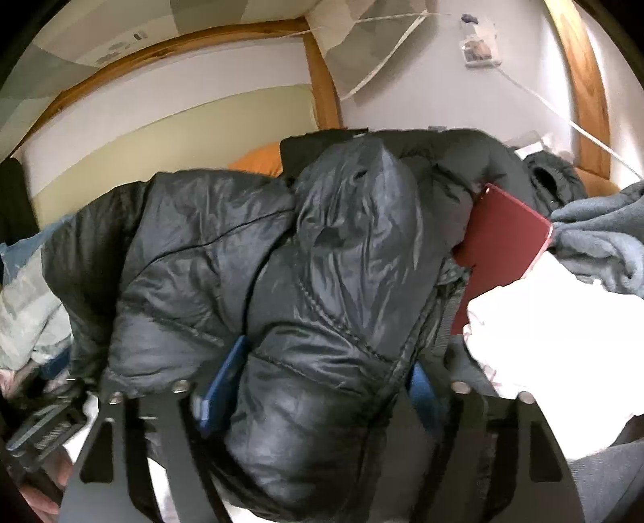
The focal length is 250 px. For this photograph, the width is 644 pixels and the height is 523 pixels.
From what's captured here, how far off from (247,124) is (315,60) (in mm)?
413

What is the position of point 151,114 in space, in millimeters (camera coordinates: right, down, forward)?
(-671, -626, 672)

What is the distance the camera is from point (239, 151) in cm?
89.4

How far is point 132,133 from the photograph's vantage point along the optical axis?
2.185 feet

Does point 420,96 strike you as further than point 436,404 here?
Yes

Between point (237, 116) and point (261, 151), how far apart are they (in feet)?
0.713

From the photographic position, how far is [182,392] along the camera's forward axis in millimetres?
61

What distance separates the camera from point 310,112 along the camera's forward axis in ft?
3.053

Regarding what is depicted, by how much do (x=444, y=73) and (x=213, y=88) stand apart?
844 mm

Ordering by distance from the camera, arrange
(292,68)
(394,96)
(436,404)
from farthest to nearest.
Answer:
1. (292,68)
2. (394,96)
3. (436,404)

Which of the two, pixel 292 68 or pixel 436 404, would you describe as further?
pixel 292 68

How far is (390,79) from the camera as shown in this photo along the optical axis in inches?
21.81

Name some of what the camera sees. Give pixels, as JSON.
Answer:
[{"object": "grey garment", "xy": [604, 241]}, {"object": "red flat case", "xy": [503, 241]}, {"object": "jacket", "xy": [322, 282]}]

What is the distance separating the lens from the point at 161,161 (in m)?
0.775

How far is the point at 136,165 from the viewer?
0.732 meters

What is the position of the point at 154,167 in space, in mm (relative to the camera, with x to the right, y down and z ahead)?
(-662, -417, 771)

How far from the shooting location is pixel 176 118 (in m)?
0.728

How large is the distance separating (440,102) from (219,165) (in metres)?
0.822
